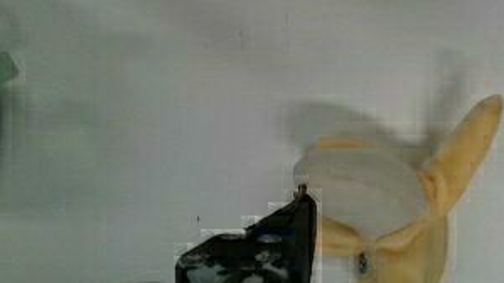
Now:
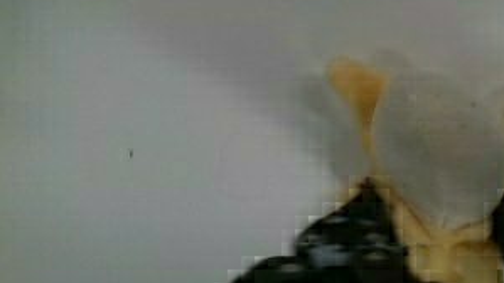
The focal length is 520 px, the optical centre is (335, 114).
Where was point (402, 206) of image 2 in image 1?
moved
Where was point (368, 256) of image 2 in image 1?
on the gripper
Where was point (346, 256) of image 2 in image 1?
on the gripper
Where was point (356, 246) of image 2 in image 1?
on the gripper
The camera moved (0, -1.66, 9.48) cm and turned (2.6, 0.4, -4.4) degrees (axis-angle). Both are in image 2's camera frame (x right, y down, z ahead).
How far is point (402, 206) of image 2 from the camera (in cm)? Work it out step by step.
Match in image 1: it moved, so can't triangulate
Depth ≈ 16.8 cm
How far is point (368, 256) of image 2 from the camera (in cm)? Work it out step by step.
Match in image 1: it moves with the camera, so can't triangulate
Depth ≈ 11.2 cm
